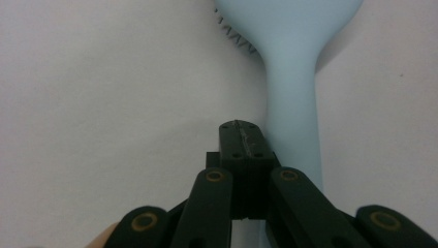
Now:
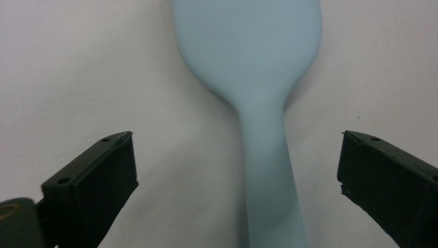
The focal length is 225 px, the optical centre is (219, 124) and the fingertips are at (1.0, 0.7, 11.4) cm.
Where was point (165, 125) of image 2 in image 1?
[190, 88]
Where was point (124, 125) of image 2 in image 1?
[146, 88]
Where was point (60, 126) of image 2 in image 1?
[76, 92]
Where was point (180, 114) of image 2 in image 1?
[206, 75]
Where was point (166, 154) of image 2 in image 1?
[192, 118]
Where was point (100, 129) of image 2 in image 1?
[120, 94]
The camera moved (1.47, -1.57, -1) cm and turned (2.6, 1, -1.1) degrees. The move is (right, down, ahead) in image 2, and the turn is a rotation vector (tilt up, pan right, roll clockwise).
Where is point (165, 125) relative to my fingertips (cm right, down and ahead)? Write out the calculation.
In image 1: (190, 88)
Lens distortion: small
Without the rotation = (190, 88) rotated by (-2.6, -1, 1.1) degrees = (187, 98)
Disparity in y = 98 - 125 = -27 px
Pixels from centre = 98 - 124 = -26 px
Depth = (focal length * move down - pixels from centre * move ahead) / disparity = (225 * (-1.57) - (-26) * (-1)) / (-27) = (-353.25 - 26) / (-27) = -379.25 / (-27) = 14.0 cm
Right of the camera = (x - centre x) * depth / focal length = (165 - 219) * 14.0 / 225 = -3.4 cm
Down from the camera = (y - centre y) * depth / focal length = (125 - 124) * 14.0 / 225 = 0.1 cm
From the fingertips = (right, down, depth) - fingertips = (-3.4, 0.1, 14.0) - (1.0, 0.7, 11.4) = (-4.4, -0.6, 2.6) cm
Would closing now pinch that exact spot? no
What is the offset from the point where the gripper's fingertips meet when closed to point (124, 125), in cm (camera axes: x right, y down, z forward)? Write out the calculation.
In image 1: (146, 88)
Lens distortion: small
Without the rotation = (146, 88) rotated by (-2.6, -1, 1.1) degrees = (143, 97)
Disparity in y = 97 - 125 = -28 px
Pixels from centre = 97 - 124 = -27 px
Depth = (focal length * move down - pixels from centre * move ahead) / disparity = (225 * (-1.57) - (-27) * (-1)) / (-28) = (-353.25 - 27) / (-28) = -380.25 / (-28) = 13.6 cm
Right of the camera = (x - centre x) * depth / focal length = (124 - 219) * 13.6 / 225 = -5.7 cm
Down from the camera = (y - centre y) * depth / focal length = (125 - 124) * 13.6 / 225 = 0.1 cm
From the fingertips = (right, down, depth) - fingertips = (-5.7, 0.1, 13.6) - (1.0, 0.7, 11.4) = (-6.7, -0.6, 2.2) cm
Would closing now pinch that exact spot? no
